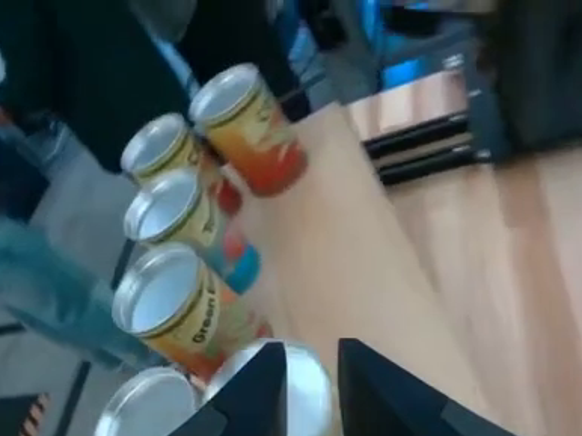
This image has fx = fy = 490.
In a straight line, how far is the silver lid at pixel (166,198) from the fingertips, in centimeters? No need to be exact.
approximately 28 cm
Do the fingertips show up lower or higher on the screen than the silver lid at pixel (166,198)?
lower
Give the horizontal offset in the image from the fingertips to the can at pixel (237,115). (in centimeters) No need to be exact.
3 cm to the left
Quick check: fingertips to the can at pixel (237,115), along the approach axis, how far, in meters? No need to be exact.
approximately 0.31 m
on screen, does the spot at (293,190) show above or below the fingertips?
above
